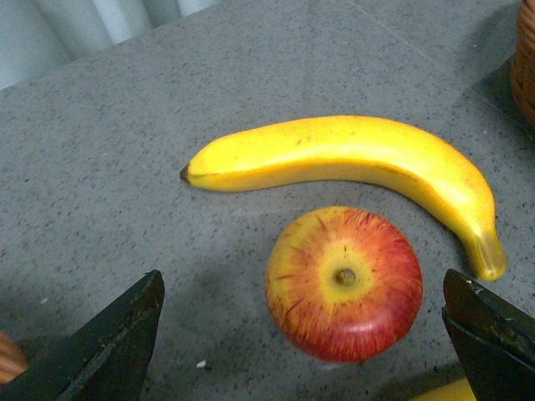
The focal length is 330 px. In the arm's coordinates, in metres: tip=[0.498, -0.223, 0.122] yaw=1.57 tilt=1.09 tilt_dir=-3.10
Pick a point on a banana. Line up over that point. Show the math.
Banana: pixel (383, 152)
Where the gripper would land: (294, 306)
Offset right in the picture ≈ 0.056 m
Offset up in the picture ≈ 0.097 m
Picture right, in the arm's axes = (cos(yaw), sin(yaw)) = (cos(1.57), sin(1.57)) = (0.001, 1.000)
Picture up, in the arm's axes = (-sin(yaw), cos(yaw)) = (-1.000, 0.001)
Move = offset right × picture right + offset up × picture up = 0.056 × (0.001, 1.000) + 0.097 × (-1.000, 0.001) = (-0.097, 0.056) m
Goal = tip + move = (0.498, -0.223) + (-0.097, 0.056) = (0.401, -0.167) m
Distance to move = √((-0.097)² + 0.056²) = 0.112 m
Lined up already (within 0.02 m)? 0.112 ≥ 0.02, so no
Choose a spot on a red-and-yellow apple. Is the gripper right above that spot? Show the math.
Red-and-yellow apple: pixel (344, 286)
Where the gripper would land: (294, 306)
Offset right in the picture ≈ 0.021 m
Offset up in the picture ≈ 0.009 m
Picture right, in the arm's axes = (cos(yaw), sin(yaw)) = (cos(1.57), sin(1.57)) = (0.001, 1.000)
Picture up, in the arm's axes = (-sin(yaw), cos(yaw)) = (-1.000, 0.001)
Move = offset right × picture right + offset up × picture up = 0.021 × (0.001, 1.000) + 0.009 × (-1.000, 0.001) = (-0.009, 0.021) m
Goal = tip + move = (0.498, -0.223) + (-0.009, 0.021) = (0.489, -0.202) m
Distance to move = √((-0.009)² + 0.021²) = 0.023 m
Lined up (within 0.02 m)? 0.023 ≥ 0.02, so no
